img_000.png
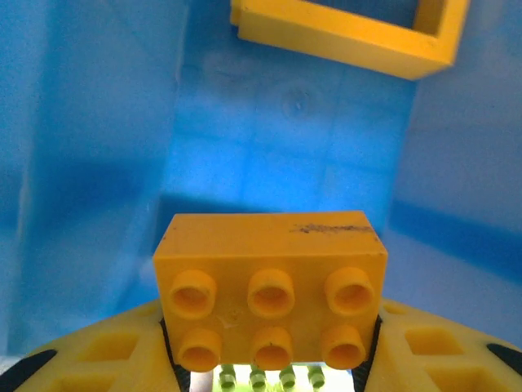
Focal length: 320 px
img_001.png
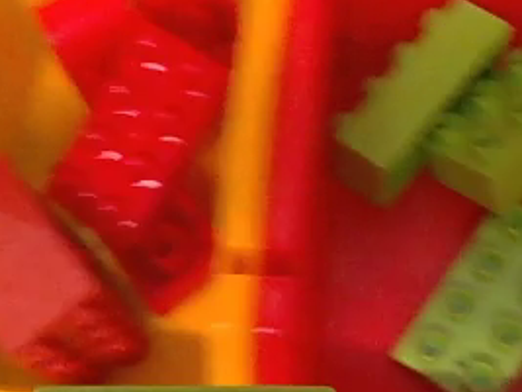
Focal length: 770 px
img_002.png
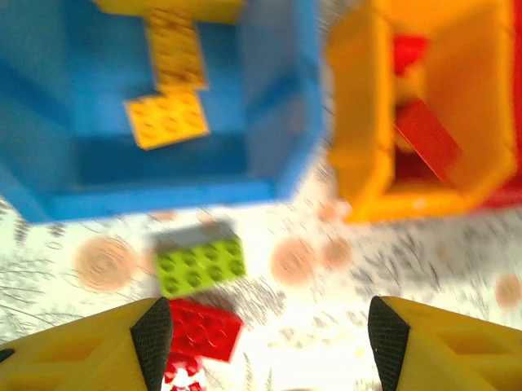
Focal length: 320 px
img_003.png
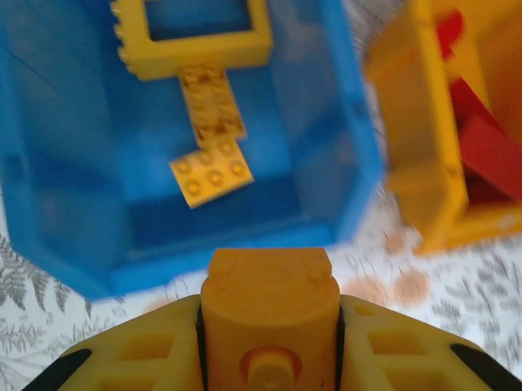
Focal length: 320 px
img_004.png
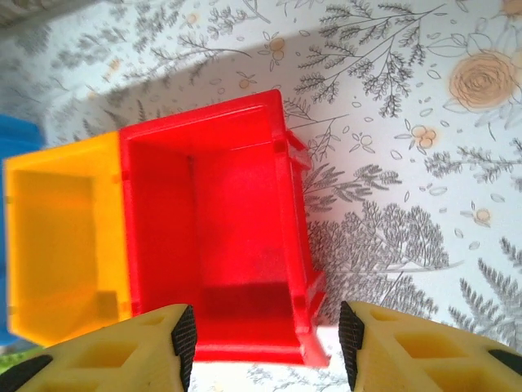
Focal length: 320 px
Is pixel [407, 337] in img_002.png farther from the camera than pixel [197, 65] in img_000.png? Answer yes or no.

no

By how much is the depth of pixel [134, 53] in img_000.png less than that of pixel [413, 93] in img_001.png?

14.4 cm

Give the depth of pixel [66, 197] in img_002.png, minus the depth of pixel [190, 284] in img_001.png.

-8.0 cm

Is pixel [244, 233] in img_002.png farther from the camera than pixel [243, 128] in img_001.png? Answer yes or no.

yes

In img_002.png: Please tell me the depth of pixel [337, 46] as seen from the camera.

25.3 cm

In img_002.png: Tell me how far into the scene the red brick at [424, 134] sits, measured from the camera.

22.9 cm

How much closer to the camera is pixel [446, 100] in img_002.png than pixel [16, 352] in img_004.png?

5.8 cm

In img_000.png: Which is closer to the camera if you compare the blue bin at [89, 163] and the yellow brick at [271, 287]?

the yellow brick

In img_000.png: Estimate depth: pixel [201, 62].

16.0 cm

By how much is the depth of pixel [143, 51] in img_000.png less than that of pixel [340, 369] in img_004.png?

13.0 cm

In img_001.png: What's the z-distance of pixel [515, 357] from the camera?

23.3 cm

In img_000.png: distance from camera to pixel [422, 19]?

15.8 cm

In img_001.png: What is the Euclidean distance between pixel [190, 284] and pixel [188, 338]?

1.9 cm

